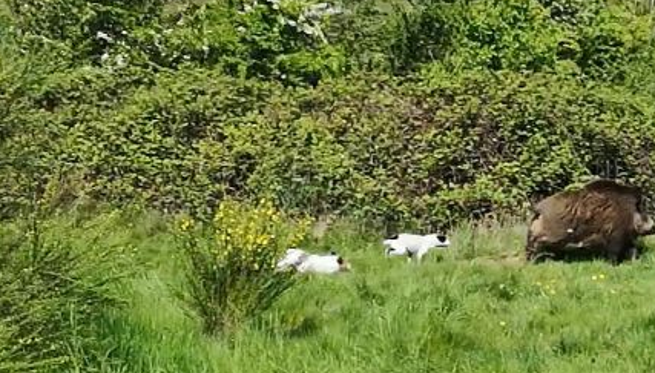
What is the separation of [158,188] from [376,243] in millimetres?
2088

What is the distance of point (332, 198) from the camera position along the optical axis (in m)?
9.51

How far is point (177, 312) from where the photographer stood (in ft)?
18.5

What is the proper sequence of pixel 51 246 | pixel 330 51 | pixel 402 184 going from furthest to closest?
pixel 330 51, pixel 402 184, pixel 51 246

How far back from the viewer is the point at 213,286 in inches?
218

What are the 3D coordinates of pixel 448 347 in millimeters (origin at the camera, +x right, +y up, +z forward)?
(638, -845, 5377)

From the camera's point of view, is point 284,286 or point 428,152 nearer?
point 284,286

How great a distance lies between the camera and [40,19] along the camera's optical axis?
50.6 feet

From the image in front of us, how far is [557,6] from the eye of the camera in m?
15.2

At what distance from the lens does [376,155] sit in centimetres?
981

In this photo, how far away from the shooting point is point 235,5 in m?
13.7

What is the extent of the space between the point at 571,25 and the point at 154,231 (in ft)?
27.5

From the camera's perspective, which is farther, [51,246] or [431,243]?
[431,243]

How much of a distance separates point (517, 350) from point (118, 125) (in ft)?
18.9

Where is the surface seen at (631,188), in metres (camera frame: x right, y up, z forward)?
(2.47, -0.01, 8.21)

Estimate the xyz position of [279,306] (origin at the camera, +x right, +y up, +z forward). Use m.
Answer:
(-0.27, -0.69, 5.95)

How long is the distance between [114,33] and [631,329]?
1105 centimetres

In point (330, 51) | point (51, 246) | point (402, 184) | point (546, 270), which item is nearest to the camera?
point (51, 246)

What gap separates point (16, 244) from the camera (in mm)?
4936

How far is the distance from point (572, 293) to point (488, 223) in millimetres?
2800

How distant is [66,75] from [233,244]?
645cm

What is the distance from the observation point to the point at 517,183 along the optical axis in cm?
968

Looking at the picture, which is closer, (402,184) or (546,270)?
(546,270)
